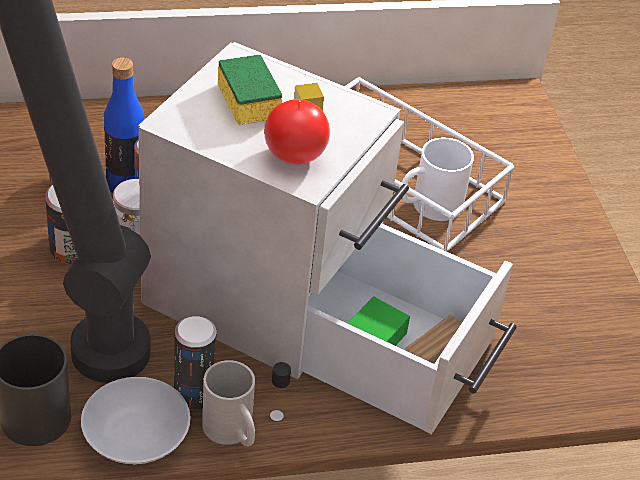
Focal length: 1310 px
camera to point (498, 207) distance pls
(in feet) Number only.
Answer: 6.8
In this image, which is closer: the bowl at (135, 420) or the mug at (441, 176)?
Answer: bowl
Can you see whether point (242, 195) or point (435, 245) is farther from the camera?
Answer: point (435, 245)
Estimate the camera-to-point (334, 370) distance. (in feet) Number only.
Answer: 5.8
